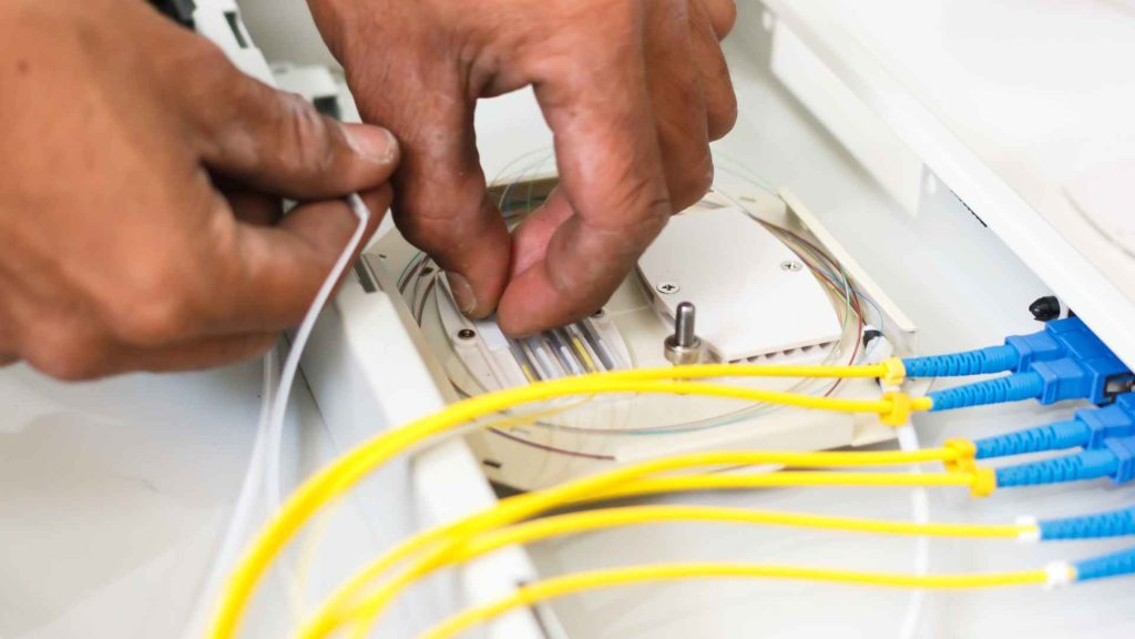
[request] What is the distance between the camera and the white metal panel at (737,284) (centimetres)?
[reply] Around 51.5 cm
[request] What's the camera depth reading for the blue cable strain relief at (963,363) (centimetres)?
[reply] Around 47.1 cm
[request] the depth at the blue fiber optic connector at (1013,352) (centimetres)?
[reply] Around 47.5 cm
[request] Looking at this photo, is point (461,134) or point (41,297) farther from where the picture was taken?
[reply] Point (461,134)
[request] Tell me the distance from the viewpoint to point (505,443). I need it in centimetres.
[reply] Around 45.7 cm
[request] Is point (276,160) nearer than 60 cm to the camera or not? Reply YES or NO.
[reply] YES
